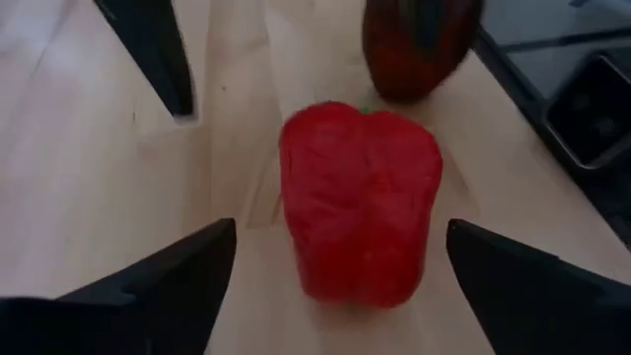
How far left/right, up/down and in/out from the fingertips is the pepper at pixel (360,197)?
right 0.4 centimetres; up 1.3 centimetres; forward 0.2 centimetres
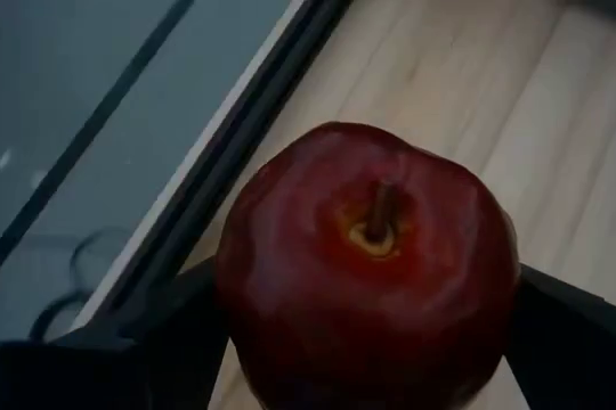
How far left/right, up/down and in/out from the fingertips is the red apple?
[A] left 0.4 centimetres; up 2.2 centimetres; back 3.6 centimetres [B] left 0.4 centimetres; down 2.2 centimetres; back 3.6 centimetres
[A] left 0.4 centimetres; up 2.2 centimetres; back 3.6 centimetres
